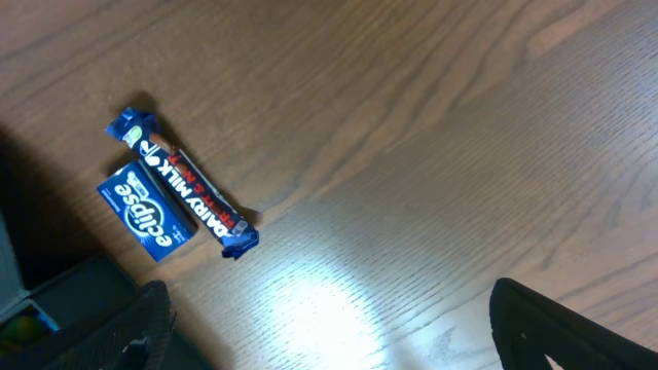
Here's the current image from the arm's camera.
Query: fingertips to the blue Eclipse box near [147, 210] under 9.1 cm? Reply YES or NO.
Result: NO
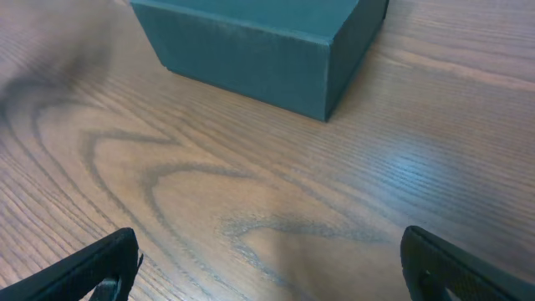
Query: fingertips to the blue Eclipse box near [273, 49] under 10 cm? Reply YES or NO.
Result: NO
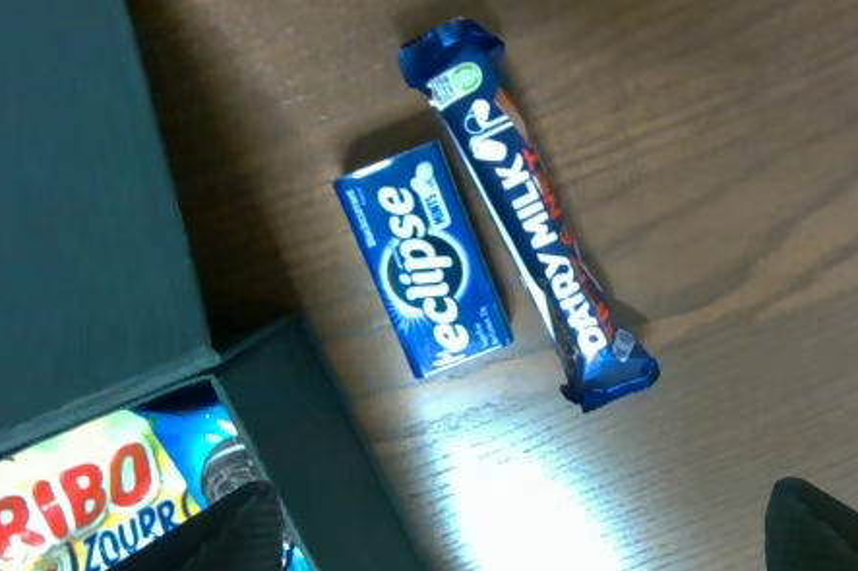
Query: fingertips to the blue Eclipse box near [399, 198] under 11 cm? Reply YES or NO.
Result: NO
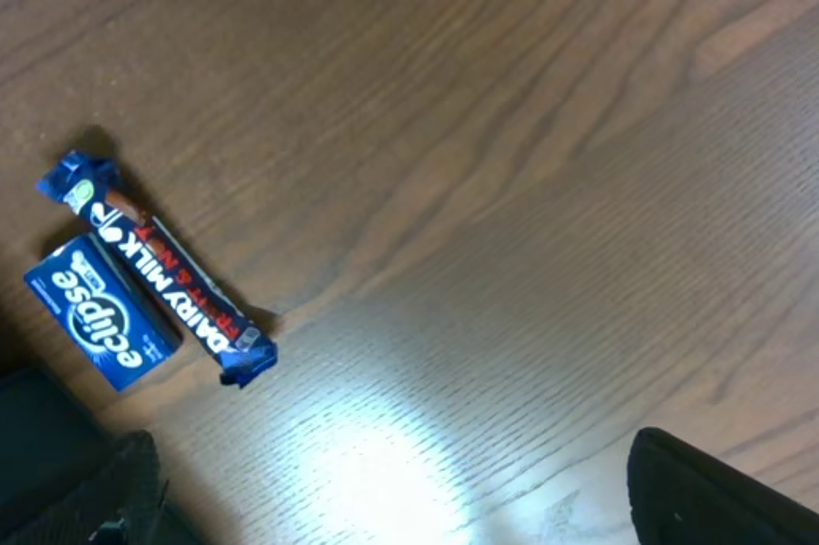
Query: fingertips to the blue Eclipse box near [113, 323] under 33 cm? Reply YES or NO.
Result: YES
